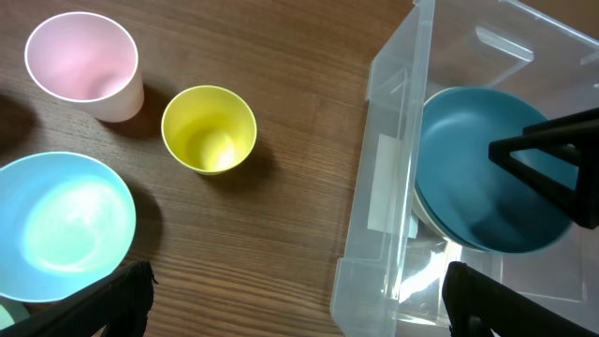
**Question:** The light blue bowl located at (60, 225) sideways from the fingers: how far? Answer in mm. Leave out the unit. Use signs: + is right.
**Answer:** -222

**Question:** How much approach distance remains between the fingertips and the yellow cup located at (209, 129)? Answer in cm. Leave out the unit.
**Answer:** 24.1

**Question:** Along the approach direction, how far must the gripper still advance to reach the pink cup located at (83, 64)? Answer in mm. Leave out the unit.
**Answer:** 227

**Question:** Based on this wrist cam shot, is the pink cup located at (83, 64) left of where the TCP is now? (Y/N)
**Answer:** Y

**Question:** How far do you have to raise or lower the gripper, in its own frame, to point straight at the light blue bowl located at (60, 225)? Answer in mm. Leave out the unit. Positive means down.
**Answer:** 97

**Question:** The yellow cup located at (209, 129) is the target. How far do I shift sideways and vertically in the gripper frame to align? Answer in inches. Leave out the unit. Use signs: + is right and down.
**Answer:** [-3.9, 1.3]

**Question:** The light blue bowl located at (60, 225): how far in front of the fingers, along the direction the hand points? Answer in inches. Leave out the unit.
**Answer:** 6.1

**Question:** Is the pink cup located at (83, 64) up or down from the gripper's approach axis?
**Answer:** up

